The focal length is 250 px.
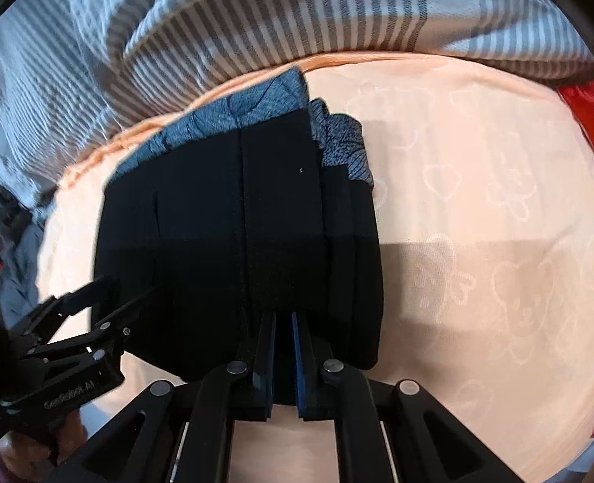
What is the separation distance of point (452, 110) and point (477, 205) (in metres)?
0.09

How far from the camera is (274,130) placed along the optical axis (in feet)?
0.41

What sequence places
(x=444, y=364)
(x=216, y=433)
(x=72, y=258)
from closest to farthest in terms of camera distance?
(x=216, y=433) → (x=444, y=364) → (x=72, y=258)

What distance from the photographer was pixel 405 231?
0.16 meters

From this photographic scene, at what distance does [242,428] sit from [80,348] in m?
0.15

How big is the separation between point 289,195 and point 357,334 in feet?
0.26

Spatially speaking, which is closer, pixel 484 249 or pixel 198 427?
pixel 198 427

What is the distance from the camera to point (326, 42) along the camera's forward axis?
0.18 meters

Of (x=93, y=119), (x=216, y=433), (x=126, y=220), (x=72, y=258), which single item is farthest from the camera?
(x=72, y=258)

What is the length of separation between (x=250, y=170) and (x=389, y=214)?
0.10 metres

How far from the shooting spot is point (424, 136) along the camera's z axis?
168mm

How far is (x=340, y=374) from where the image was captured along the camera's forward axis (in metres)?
0.07

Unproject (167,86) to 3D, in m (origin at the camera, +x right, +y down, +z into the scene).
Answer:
(-0.149, -0.188, 0.225)

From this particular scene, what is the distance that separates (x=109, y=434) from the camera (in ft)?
0.12

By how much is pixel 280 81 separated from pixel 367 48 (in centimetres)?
14.7

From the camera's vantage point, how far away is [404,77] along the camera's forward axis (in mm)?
180

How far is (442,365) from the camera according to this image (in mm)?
133

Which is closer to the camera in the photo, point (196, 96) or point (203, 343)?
point (203, 343)

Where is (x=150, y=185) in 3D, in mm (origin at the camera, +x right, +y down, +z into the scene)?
(-109, -44, 161)

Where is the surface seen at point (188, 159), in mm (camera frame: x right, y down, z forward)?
(-69, -53, 145)

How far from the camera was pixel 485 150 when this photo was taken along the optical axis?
0.486 feet

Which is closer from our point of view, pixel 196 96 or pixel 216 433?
pixel 216 433

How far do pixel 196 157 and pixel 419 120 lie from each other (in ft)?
0.57
